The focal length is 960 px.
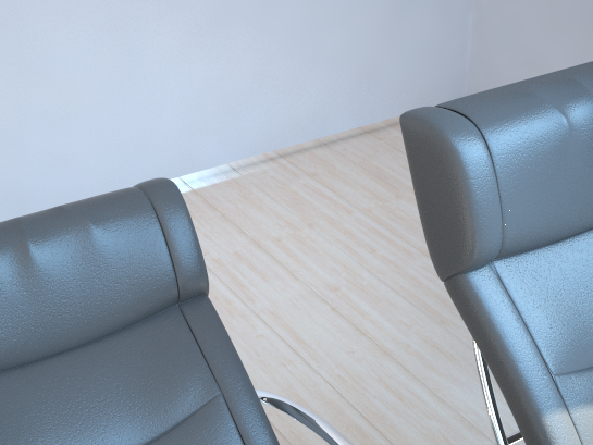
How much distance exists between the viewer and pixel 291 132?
4.52 meters

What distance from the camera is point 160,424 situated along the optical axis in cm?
202

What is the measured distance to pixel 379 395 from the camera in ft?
9.90

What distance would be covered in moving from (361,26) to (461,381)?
2.01 m

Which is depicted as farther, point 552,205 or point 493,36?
point 493,36

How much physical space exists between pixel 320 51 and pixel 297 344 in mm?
1671

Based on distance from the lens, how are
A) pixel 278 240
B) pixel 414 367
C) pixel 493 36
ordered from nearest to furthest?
1. pixel 414 367
2. pixel 278 240
3. pixel 493 36

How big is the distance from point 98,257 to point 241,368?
392mm

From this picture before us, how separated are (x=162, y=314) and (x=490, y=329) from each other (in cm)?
75

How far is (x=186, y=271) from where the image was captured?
7.04 ft

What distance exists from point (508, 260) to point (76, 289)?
90cm

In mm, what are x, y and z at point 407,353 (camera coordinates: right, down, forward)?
(366, 431, 3204)

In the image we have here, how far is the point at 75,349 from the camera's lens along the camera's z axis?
81.6 inches

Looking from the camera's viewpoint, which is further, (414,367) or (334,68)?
(334,68)

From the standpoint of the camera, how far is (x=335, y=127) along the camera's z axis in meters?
4.65

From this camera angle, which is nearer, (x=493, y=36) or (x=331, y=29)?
(x=331, y=29)

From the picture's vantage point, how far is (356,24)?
4.46m

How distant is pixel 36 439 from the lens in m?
1.93

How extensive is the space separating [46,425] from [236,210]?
220 cm

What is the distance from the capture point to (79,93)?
386 cm

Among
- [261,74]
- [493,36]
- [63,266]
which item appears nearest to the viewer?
[63,266]

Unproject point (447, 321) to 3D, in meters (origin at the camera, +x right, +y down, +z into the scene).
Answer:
(0.52, 0.34, 3.36)

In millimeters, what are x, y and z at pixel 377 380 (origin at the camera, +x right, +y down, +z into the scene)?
(256, 502, 3084)
